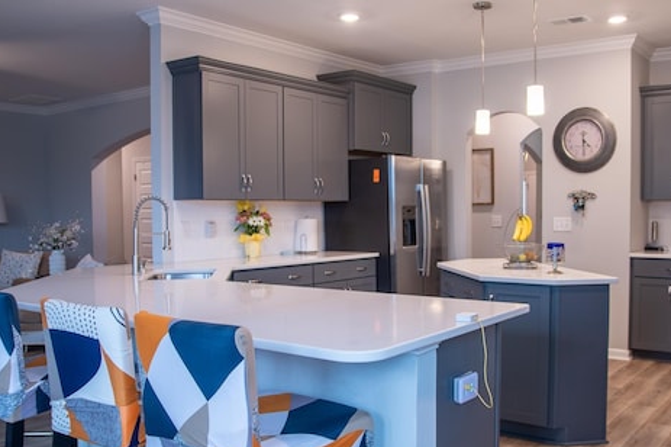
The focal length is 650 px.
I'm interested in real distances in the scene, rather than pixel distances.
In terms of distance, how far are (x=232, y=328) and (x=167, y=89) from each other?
11.8 ft

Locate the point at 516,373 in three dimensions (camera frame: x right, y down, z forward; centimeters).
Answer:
(99, 82, 350)

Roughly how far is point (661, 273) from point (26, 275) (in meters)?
6.14

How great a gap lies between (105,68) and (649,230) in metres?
5.35

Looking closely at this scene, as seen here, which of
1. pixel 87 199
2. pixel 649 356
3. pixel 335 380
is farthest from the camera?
pixel 87 199

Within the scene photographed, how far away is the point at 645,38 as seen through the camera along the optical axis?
210 inches

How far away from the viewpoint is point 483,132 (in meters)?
4.28

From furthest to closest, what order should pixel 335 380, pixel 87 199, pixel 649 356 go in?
1. pixel 87 199
2. pixel 649 356
3. pixel 335 380

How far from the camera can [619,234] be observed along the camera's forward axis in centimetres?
537

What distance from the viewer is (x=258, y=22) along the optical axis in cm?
496

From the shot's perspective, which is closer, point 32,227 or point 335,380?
point 335,380

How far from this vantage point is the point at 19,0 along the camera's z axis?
438 centimetres

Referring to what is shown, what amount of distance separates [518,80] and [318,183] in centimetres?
206

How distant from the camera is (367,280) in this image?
553cm

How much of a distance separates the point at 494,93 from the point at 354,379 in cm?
451

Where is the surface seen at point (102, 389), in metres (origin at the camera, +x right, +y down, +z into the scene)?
(-0.66, 0.47, 1.88)

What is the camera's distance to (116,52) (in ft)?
19.1

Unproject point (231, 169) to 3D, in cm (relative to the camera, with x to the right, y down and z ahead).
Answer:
(-76, -40, 482)

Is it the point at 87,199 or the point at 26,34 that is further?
the point at 87,199

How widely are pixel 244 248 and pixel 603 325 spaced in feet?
9.44

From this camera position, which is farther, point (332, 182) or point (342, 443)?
point (332, 182)

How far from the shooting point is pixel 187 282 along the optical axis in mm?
3238

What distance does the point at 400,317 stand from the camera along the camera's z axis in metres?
2.11
